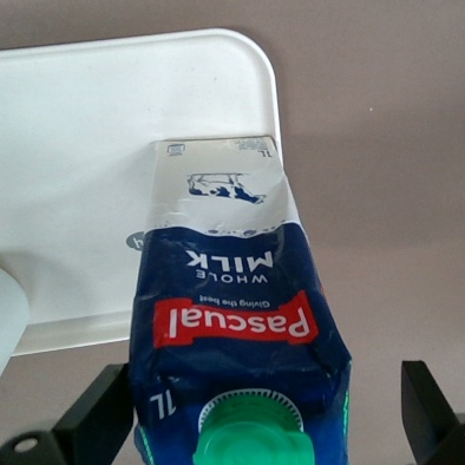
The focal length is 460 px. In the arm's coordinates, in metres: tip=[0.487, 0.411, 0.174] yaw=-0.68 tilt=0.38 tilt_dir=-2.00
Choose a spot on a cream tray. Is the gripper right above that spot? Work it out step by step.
Cream tray: at (71, 154)
Where the gripper would land: (266, 368)
Gap right in the picture ≈ -0.116 m
Gap up in the picture ≈ 0.022 m
Picture right, in the arm's axes = (cos(yaw), sin(yaw)) = (cos(-0.68), sin(-0.68)) = (0.778, -0.629)
Picture up, in the arm's axes = (-sin(yaw), cos(yaw)) = (0.629, 0.778)
Move = gap right × picture right + gap up × picture up = -0.116 × (0.778, -0.629) + 0.022 × (0.629, 0.778) = (-0.076, 0.090) m
Goal = tip + move = (0.487, 0.411) + (-0.076, 0.090) = (0.411, 0.501) m
Distance to move = √((-0.076)² + 0.090²) = 0.118 m
Lined up (within 0.02 m)? 0.118 ≥ 0.02, so no
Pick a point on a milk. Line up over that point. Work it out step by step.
Milk: at (236, 320)
Where the gripper would land: (266, 368)
Gap right in the picture ≈ -0.009 m
Gap up in the picture ≈ 0.025 m
Picture right, in the arm's axes = (cos(yaw), sin(yaw)) = (cos(-0.68), sin(-0.68)) = (0.778, -0.629)
Picture up, in the arm's axes = (-sin(yaw), cos(yaw)) = (0.629, 0.778)
Move = gap right × picture right + gap up × picture up = -0.009 × (0.778, -0.629) + 0.025 × (0.629, 0.778) = (0.009, 0.025) m
Goal = tip + move = (0.487, 0.411) + (0.009, 0.025) = (0.496, 0.436) m
Distance to move = √(0.009² + 0.025²) = 0.027 m
Already lined up (within 0.02 m)? 0.027 ≥ 0.02, so no
